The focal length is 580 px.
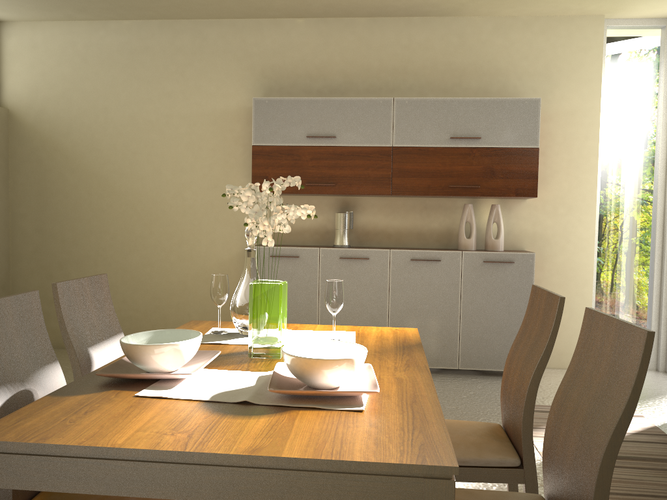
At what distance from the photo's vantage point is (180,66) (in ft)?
16.9

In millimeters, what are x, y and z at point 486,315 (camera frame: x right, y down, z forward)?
(1237, 530, 4677)

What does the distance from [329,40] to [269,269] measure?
6.76 ft

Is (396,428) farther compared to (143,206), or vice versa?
(143,206)

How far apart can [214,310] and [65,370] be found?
1297mm

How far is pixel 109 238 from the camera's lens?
17.3ft

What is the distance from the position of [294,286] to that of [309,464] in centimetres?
370

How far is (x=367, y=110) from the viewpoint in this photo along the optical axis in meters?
4.68

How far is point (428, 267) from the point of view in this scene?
4696mm

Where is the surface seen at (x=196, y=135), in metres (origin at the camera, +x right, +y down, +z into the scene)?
(-1.22, -1.03, 5.16)

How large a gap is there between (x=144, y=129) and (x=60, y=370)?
12.5ft

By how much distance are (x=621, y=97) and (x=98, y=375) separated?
15.8 feet

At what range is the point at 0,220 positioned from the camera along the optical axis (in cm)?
522

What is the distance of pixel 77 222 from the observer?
17.4 ft

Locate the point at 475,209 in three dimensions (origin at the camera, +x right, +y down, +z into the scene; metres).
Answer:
(1.23, -0.35, 4.98)

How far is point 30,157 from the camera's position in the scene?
531 cm

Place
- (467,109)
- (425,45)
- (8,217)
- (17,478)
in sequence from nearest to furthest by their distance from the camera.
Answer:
(17,478) → (467,109) → (425,45) → (8,217)

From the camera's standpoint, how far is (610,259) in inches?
197

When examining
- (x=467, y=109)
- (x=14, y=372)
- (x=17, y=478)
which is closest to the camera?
(x=17, y=478)

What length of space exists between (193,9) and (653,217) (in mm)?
4304

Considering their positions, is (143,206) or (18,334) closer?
(18,334)

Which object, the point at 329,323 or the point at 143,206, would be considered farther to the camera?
the point at 143,206

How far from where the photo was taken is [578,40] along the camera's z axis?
15.8 feet
